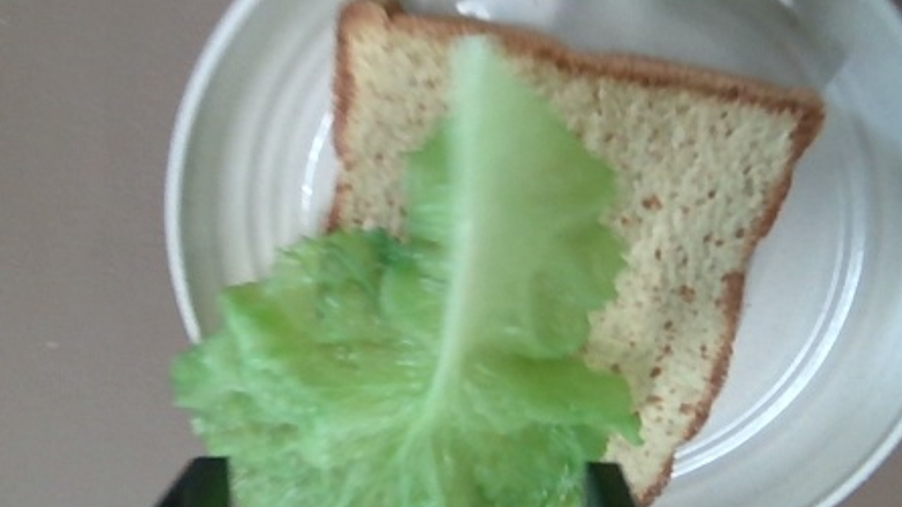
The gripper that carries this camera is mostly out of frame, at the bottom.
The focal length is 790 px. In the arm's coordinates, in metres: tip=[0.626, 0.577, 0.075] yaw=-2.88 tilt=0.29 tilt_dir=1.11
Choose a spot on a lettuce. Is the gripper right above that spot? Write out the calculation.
Lettuce: at (394, 392)
Going straight down, the gripper lands at: (440, 420)
Error right in the picture: about -0.012 m
Error up in the picture: about 0.004 m
Picture right, in the arm's axes = (cos(yaw), sin(yaw)) = (cos(-2.88), sin(-2.88)) = (-0.966, -0.259)
Picture up, in the arm's axes = (-sin(yaw), cos(yaw)) = (0.259, -0.966)
Move = error right * picture right + error up * picture up = -0.012 * (-0.966, -0.259) + 0.004 * (0.259, -0.966) = (0.013, -0.001) m
Goal = tip + move = (0.626, 0.577) + (0.013, -0.001) = (0.639, 0.576) m
Distance to move = sqrt(0.013^2 + (-0.001)^2) = 0.013 m
Lined up (within 0.02 m)? 0.013 < 0.02, so yes
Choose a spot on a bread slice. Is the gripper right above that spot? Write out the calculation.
Bread slice: at (700, 145)
Going straight down, the gripper lands at: (440, 420)
Error right in the picture: about 0.058 m
Error up in the picture: about 0.062 m
Picture right, in the arm's axes = (cos(yaw), sin(yaw)) = (cos(-2.88), sin(-2.88)) = (-0.966, -0.259)
Picture up, in the arm's axes = (-sin(yaw), cos(yaw)) = (0.259, -0.966)
Move = error right * picture right + error up * picture up = 0.058 * (-0.966, -0.259) + 0.062 * (0.259, -0.966) = (-0.040, -0.075) m
Goal = tip + move = (0.626, 0.577) + (-0.040, -0.075) = (0.586, 0.502) m
Distance to move = sqrt((-0.040)^2 + (-0.075)^2) = 0.085 m
Lined up (within 0.02 m)? 0.085 >= 0.02, so no
